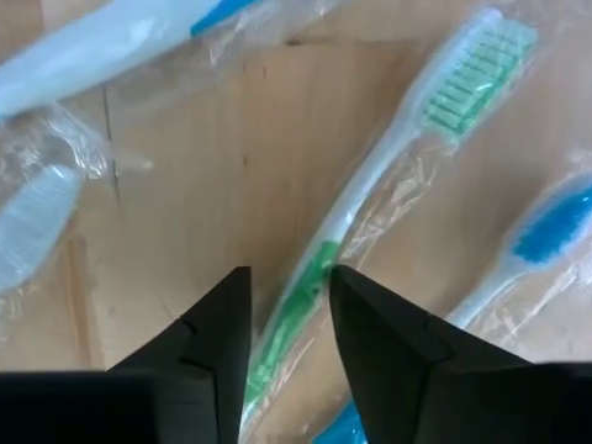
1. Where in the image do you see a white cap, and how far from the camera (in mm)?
White cap not visible.
2. For this image, determine the depth of the green toothbrush seen at (364, 181). (in mm)
105
